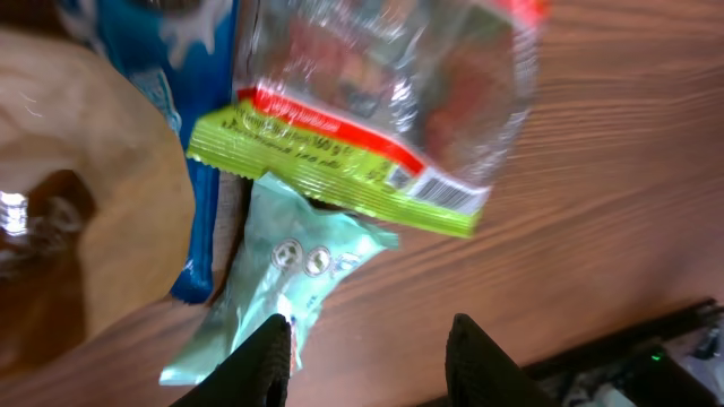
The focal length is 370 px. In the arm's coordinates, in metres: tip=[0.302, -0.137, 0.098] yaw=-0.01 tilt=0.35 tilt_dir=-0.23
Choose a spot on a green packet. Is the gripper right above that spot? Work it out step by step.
Green packet: pixel (308, 244)
Where the gripper would land: (303, 200)
Error right in the picture ≈ -0.001 m
Error up in the picture ≈ -0.019 m
Picture right, in the arm's axes = (cos(yaw), sin(yaw)) = (cos(-0.01), sin(-0.01)) = (1.000, -0.010)
Picture up, in the arm's axes = (-sin(yaw), cos(yaw)) = (0.010, 1.000)
Move = error right · picture right + error up · picture up = -0.001 · (1.000, -0.010) + (-0.019) · (0.010, 1.000) = (-0.001, -0.019) m
Goal = tip + move = (0.302, -0.137) + (-0.001, -0.019) = (0.301, -0.156) m
Length of the move = √((-0.001)² + (-0.019)²) = 0.019 m
Lined up (within 0.02 m)? 0.019 < 0.02, so yes
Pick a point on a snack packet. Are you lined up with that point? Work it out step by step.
Snack packet: pixel (382, 84)
Where the gripper would land: (303, 200)
Error right in the picture ≈ 0.034 m
Error up in the picture ≈ 0.046 m
Picture right, in the arm's axes = (cos(yaw), sin(yaw)) = (cos(-0.01), sin(-0.01)) = (1.000, -0.010)
Picture up, in the arm's axes = (-sin(yaw), cos(yaw)) = (0.010, 1.000)
Move = error right · picture right + error up · picture up = 0.034 · (1.000, -0.010) + 0.046 · (0.010, 1.000) = (0.034, 0.046) m
Goal = tip + move = (0.302, -0.137) + (0.034, 0.046) = (0.336, -0.091) m
Length of the move = √(0.034² + 0.046²) = 0.057 m
Lined up (within 0.02 m)? 0.057 ≥ 0.02, so no
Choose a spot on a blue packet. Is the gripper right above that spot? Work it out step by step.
Blue packet: pixel (164, 39)
Where the gripper would land: (303, 200)
Error right in the picture ≈ -0.038 m
Error up in the picture ≈ 0.065 m
Picture right, in the arm's axes = (cos(yaw), sin(yaw)) = (cos(-0.01), sin(-0.01)) = (1.000, -0.010)
Picture up, in the arm's axes = (-sin(yaw), cos(yaw)) = (0.010, 1.000)
Move = error right · picture right + error up · picture up = -0.038 · (1.000, -0.010) + 0.065 · (0.010, 1.000) = (-0.037, 0.065) m
Goal = tip + move = (0.302, -0.137) + (-0.037, 0.065) = (0.265, -0.072) m
Length of the move = √((-0.037)² + 0.065²) = 0.075 m
Lined up (within 0.02 m)? 0.075 ≥ 0.02, so no
